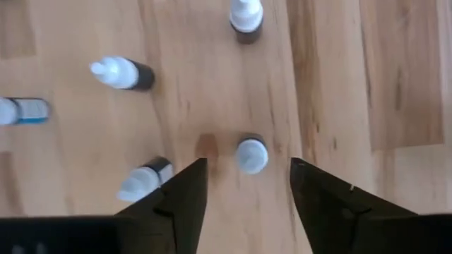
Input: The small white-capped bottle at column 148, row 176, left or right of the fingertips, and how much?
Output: Left: 5.8 centimetres
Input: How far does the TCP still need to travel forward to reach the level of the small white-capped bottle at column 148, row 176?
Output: Approximately 2.0 centimetres
